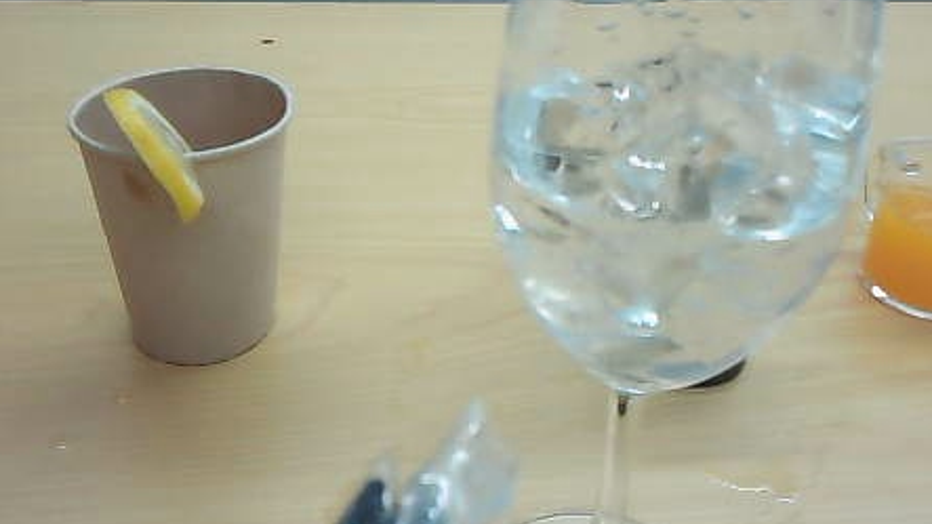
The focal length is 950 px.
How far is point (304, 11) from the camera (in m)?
0.72
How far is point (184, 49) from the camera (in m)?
0.63
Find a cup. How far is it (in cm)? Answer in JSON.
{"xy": [196, 280], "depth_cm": 33.4}
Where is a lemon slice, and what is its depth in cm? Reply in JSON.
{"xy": [163, 150], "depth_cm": 28.3}
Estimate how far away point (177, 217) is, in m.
0.31
